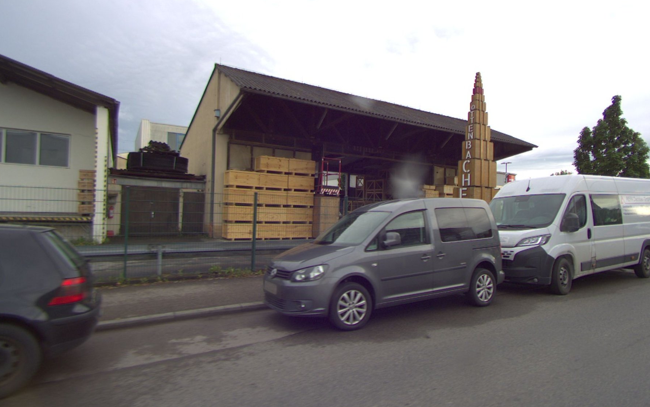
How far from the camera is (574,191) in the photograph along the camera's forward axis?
24.6 feet

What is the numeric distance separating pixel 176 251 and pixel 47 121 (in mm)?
10334

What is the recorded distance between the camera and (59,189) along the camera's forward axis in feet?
45.8

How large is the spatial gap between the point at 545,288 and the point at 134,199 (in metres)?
15.8

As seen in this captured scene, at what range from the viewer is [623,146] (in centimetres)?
2295

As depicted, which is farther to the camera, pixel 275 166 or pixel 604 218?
pixel 275 166

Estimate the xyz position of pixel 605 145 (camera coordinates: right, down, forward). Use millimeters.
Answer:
(18466, -3650, 23290)

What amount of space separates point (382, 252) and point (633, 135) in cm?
2699

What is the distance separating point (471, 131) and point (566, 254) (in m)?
6.99

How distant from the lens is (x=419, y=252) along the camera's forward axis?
5.43m

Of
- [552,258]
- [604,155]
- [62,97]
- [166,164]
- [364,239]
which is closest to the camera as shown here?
[364,239]

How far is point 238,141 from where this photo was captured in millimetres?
16174

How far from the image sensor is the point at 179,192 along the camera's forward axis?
1701 centimetres

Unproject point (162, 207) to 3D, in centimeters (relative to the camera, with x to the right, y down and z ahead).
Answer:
(-744, 17, 1663)

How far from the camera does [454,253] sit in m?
5.84

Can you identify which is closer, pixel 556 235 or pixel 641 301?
pixel 641 301

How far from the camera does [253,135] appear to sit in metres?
16.5

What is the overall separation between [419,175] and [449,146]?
28.7 ft

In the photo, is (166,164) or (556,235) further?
(166,164)

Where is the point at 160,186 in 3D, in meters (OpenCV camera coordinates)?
(-7.50, -0.73, 16.55)

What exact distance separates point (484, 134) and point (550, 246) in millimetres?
7624

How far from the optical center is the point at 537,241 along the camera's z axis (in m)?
6.99

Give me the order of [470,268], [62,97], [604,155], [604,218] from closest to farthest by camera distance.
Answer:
[470,268] < [604,218] < [62,97] < [604,155]
